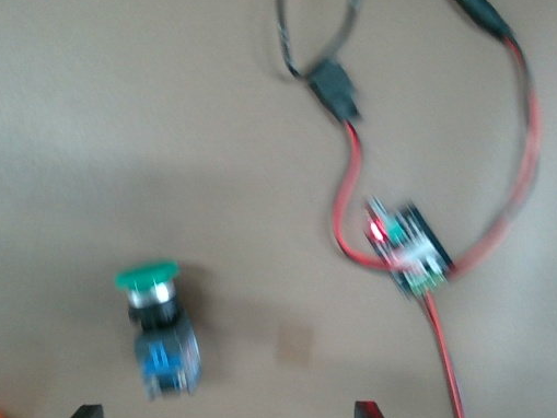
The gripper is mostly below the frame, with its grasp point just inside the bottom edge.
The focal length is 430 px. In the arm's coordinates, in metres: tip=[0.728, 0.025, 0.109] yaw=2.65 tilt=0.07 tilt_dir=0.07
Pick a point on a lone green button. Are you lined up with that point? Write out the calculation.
Lone green button: at (158, 333)
Going straight down, the gripper lands at: (254, 322)
Error right in the picture: about -0.056 m
Error up in the picture: about 0.002 m
Picture right, in the arm's axes = (cos(yaw), sin(yaw)) = (cos(2.65), sin(2.65)) = (-0.882, 0.472)
Picture up, in the arm's axes = (-sin(yaw), cos(yaw)) = (-0.472, -0.882)
Move = error right * picture right + error up * picture up = -0.056 * (-0.882, 0.472) + 0.002 * (-0.472, -0.882) = (0.048, -0.028) m
Target = tip + move = (0.728, 0.025) + (0.048, -0.028) = (0.776, -0.003) m
Length of the move = sqrt(0.048^2 + (-0.028)^2) = 0.056 m
Lined up (within 0.02 m)? 0.056 >= 0.02, so no
